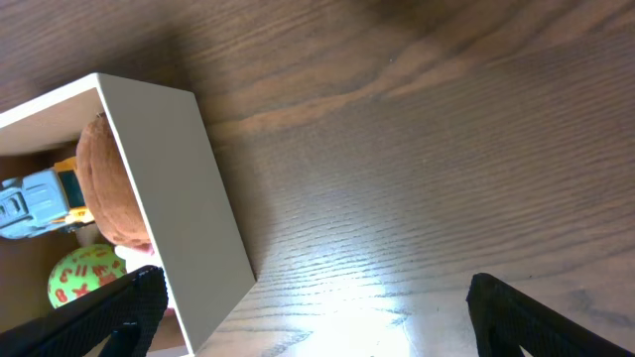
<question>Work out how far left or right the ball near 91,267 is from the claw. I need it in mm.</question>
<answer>Approximately 194 mm to the left.</answer>
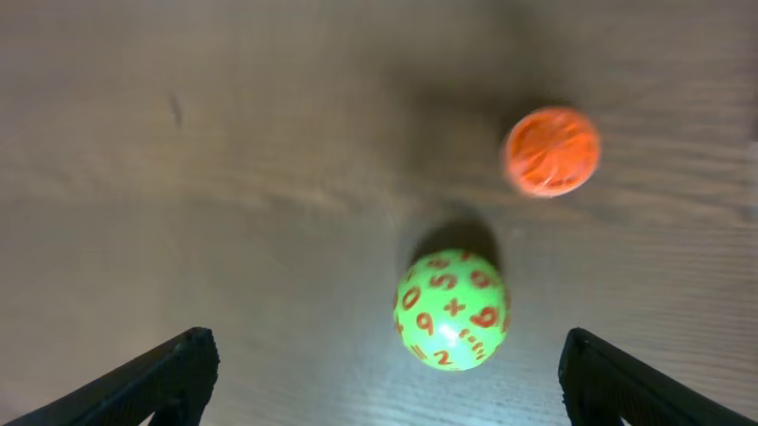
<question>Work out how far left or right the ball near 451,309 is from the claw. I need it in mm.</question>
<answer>Approximately 36 mm to the right.</answer>
